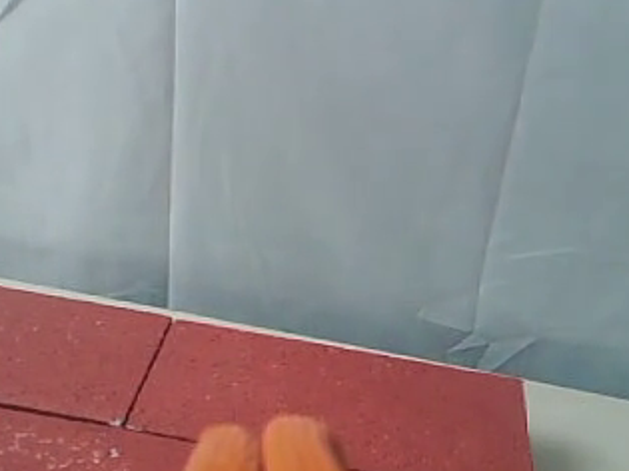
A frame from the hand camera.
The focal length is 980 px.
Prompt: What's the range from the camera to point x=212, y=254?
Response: about 30.3 inches

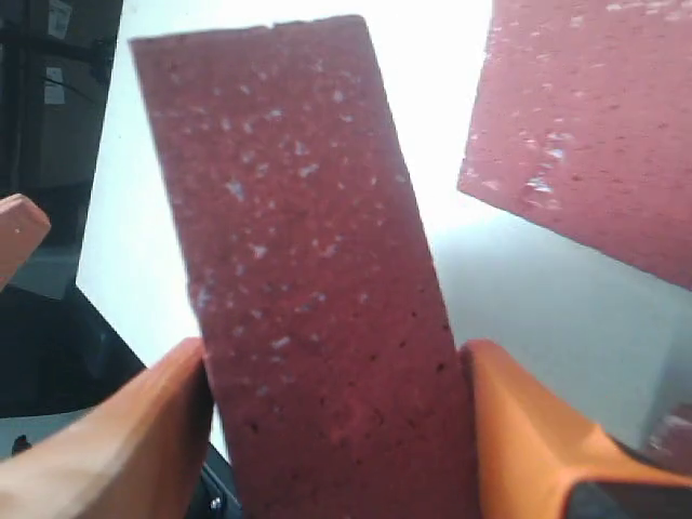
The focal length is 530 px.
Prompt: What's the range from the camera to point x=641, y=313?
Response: about 10.4 inches

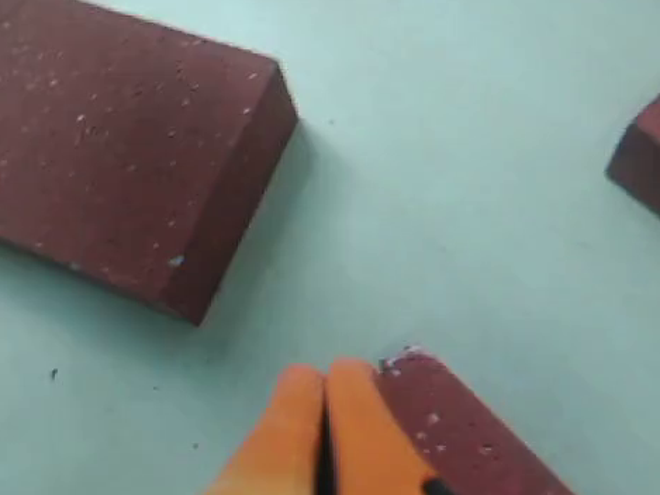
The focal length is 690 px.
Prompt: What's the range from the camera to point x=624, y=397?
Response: about 11.1 inches

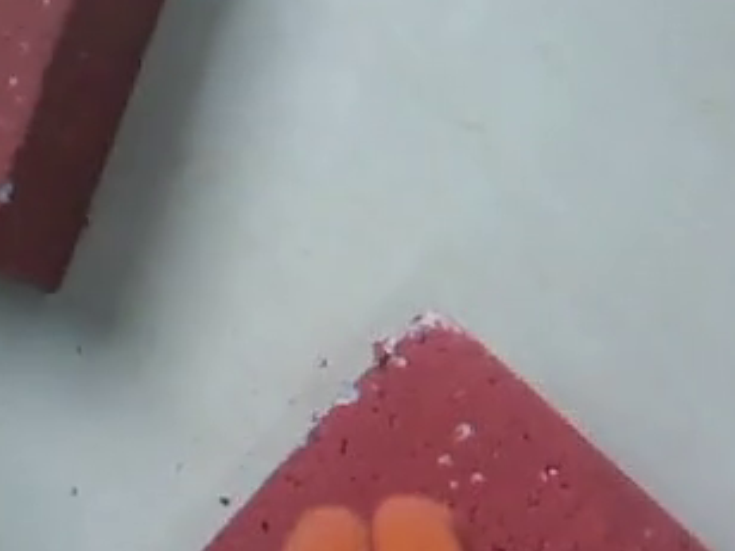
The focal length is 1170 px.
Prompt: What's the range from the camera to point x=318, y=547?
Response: about 4.1 inches

